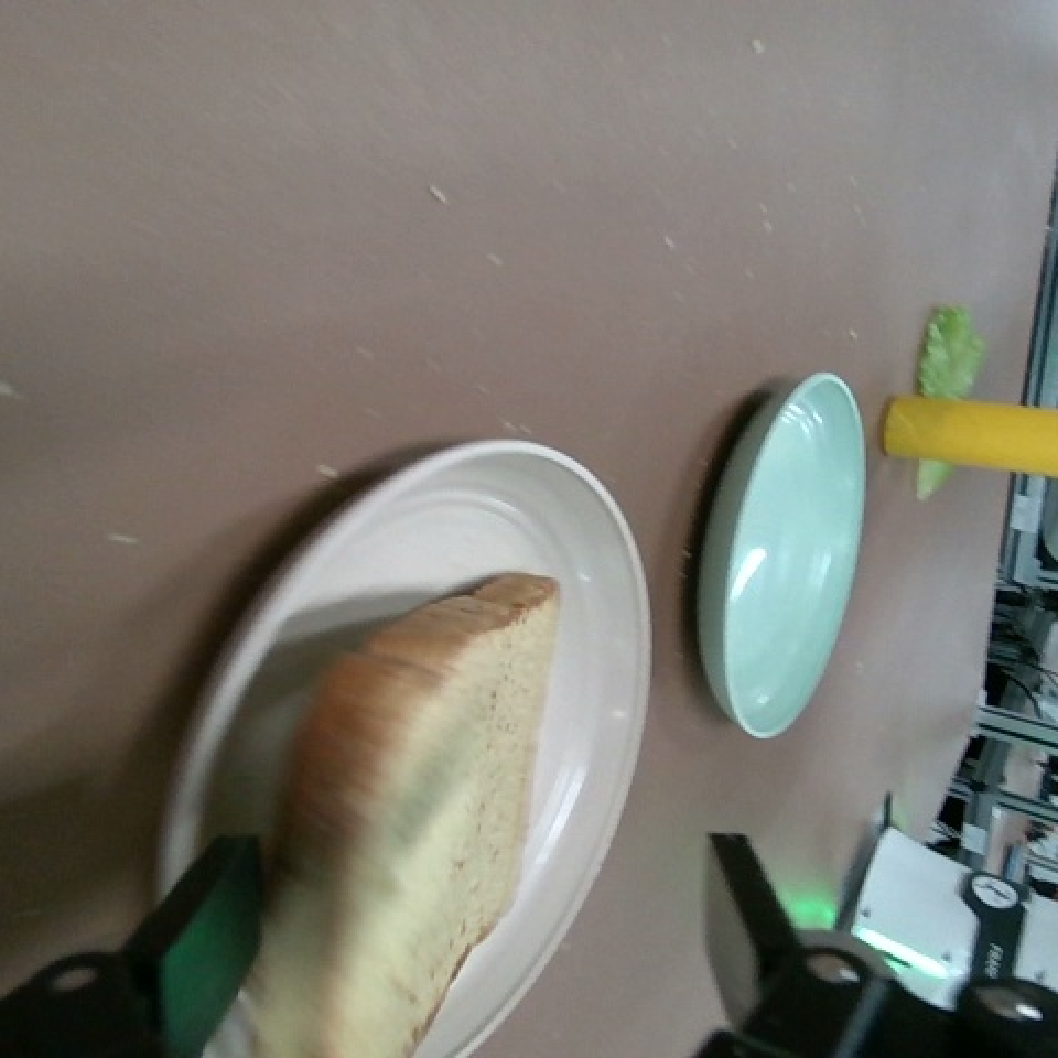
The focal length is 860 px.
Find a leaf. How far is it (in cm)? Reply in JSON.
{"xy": [951, 362], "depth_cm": 72.9}
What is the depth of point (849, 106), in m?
0.468
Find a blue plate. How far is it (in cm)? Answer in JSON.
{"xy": [787, 508], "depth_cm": 47.7}
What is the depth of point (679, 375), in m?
0.362
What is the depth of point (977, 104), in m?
0.701
